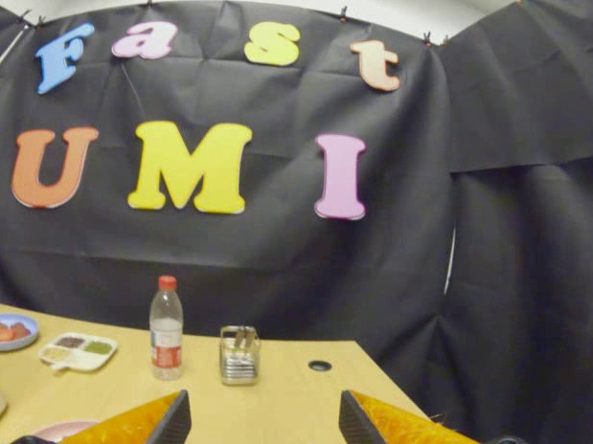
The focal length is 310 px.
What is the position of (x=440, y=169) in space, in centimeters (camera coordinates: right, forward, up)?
(51.6, 101.5, 22.8)

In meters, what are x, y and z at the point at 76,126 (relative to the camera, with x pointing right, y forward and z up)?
(-0.717, 0.786, 0.398)

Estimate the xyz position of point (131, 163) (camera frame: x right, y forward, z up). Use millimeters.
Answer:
(-497, 837, 223)

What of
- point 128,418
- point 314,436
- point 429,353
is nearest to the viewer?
point 128,418

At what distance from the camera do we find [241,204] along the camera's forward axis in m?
0.918

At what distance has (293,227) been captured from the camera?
94.0cm

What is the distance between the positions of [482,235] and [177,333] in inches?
36.68

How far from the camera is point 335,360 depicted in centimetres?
69.8

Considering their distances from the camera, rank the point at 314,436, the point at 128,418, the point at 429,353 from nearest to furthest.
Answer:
1. the point at 128,418
2. the point at 314,436
3. the point at 429,353

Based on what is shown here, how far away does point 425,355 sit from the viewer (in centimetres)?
97.6

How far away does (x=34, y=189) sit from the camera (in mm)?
726

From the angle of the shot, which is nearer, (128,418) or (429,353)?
(128,418)

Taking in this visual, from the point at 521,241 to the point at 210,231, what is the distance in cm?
93.5

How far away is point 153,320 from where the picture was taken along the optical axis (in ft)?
1.627

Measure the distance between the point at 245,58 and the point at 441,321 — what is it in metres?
1.267

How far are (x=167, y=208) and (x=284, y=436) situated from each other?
0.754 metres

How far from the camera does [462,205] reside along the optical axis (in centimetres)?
97.8

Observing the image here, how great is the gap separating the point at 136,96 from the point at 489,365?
1.504 meters

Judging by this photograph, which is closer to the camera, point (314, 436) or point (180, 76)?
point (314, 436)

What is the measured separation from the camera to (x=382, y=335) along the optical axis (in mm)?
969

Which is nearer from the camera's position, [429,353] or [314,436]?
[314,436]

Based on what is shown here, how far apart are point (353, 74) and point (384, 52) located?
0.723 feet

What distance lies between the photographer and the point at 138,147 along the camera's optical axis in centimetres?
84.5
